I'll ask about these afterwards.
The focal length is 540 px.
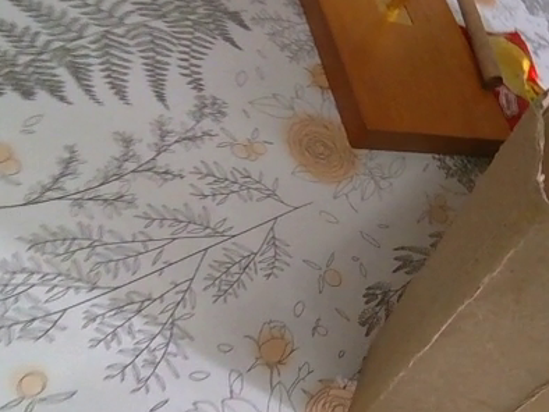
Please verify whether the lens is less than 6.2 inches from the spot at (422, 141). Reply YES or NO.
NO
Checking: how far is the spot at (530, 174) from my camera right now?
~5.2 inches
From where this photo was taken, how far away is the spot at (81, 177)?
~9.2 inches
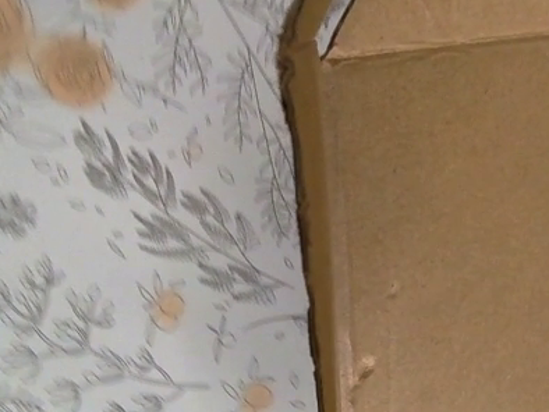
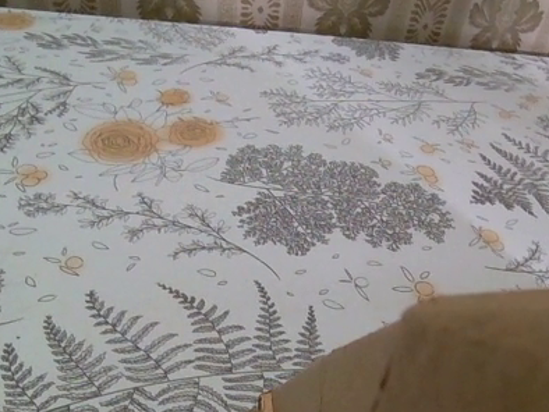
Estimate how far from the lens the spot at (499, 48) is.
~19.3 inches
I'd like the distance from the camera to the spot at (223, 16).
~18.0 inches
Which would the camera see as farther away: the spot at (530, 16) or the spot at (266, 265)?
the spot at (530, 16)
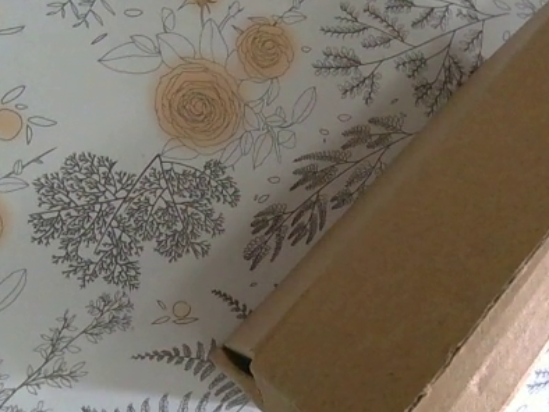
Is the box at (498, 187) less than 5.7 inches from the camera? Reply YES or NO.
YES
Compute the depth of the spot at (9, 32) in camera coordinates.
~9.3 inches
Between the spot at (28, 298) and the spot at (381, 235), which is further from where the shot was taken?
the spot at (28, 298)
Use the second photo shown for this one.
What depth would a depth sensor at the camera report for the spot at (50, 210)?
~9.3 inches
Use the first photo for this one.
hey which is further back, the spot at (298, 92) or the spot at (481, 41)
the spot at (481, 41)
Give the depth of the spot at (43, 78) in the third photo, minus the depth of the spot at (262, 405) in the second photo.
4.5 inches
